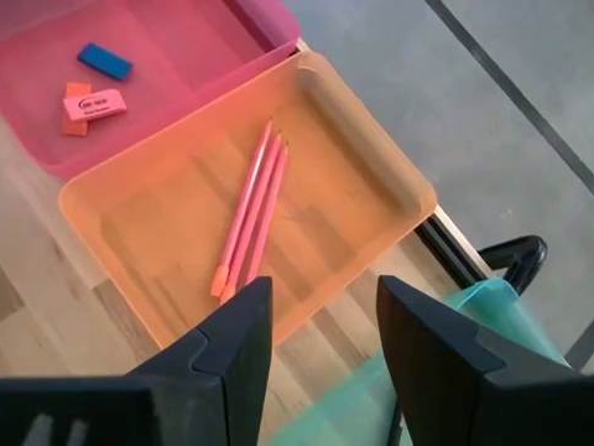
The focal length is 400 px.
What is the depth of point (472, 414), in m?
0.061
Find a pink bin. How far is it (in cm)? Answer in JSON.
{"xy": [198, 25], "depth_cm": 42.8}
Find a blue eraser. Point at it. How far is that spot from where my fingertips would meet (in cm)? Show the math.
Where the fingertips would meet: pixel (330, 292), depth: about 10.9 cm
Blue eraser: pixel (107, 58), depth: about 38.4 cm
Forward = object depth - fingertip depth = 38.4 - 10.9 = 27.5 cm
Right of the fingertips: about -18.9 cm
Down from the fingertips: about -17.8 cm
Distance = sqrt(forward^2 + right^2 + down^2) = sqrt(27.5^2 + (-18.9)^2 + (-17.8)^2) = 37.8 cm
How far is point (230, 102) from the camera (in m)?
0.352
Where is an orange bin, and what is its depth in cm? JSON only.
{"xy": [359, 148], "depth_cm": 40.1}
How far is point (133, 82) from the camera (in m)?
0.393
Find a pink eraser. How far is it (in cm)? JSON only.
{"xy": [92, 105], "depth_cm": 36.2}
